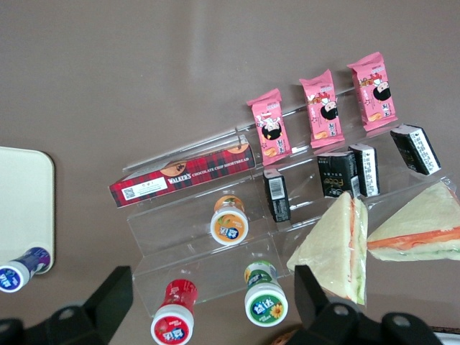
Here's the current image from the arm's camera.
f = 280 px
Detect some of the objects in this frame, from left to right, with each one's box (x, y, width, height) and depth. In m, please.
white tray: [0, 147, 55, 124], 0.568 m
blue labeled bottle: [0, 247, 51, 46], 0.505 m
red plaid cookie box: [109, 140, 146, 68], 0.446 m
orange labeled bottle: [211, 195, 38, 51], 0.400 m
pink snack packet: [247, 88, 45, 78], 0.469 m
small black box: [264, 169, 26, 53], 0.414 m
triangular sandwich: [287, 193, 80, 111], 0.358 m
pink snack packet: [300, 70, 44, 78], 0.464 m
small black box: [318, 151, 42, 47], 0.420 m
pink snack packet: [348, 52, 49, 80], 0.459 m
small black box: [349, 144, 31, 53], 0.408 m
triangular sandwich: [367, 182, 93, 79], 0.353 m
small black box: [390, 124, 51, 51], 0.406 m

